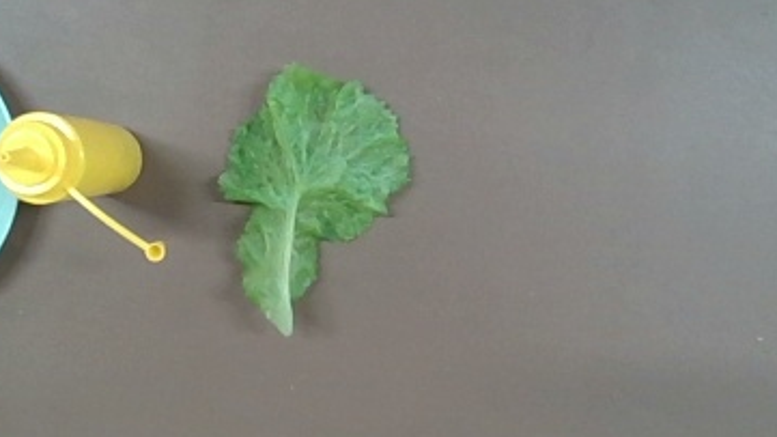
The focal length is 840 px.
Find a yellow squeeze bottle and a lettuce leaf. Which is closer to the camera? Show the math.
Yellow squeeze bottle: at (50, 158), depth ≈ 41.8 cm
Lettuce leaf: at (319, 162), depth ≈ 55.0 cm
Depths: 41.8 < 55.0
Answer: yellow squeeze bottle
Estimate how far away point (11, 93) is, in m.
0.57
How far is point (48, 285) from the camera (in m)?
0.58
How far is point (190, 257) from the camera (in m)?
0.58
